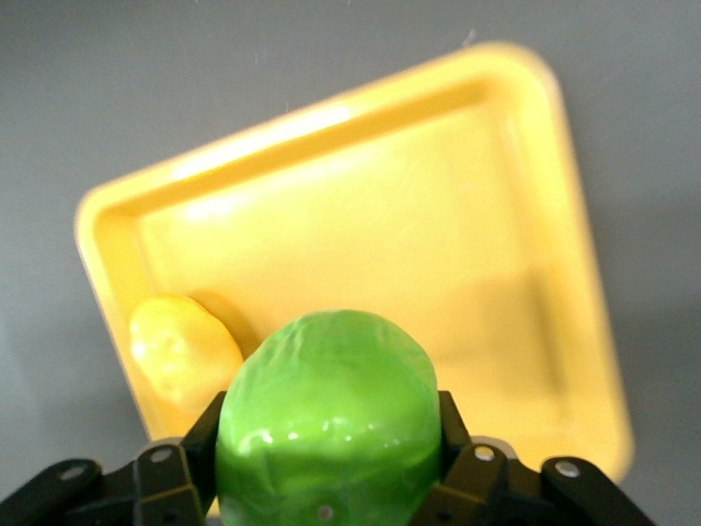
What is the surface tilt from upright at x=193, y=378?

about 65 deg

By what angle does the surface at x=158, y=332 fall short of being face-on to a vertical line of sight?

about 18 deg

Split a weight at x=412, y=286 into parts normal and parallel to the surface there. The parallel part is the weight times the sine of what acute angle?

about 1 deg

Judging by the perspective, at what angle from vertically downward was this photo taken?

about 19 deg

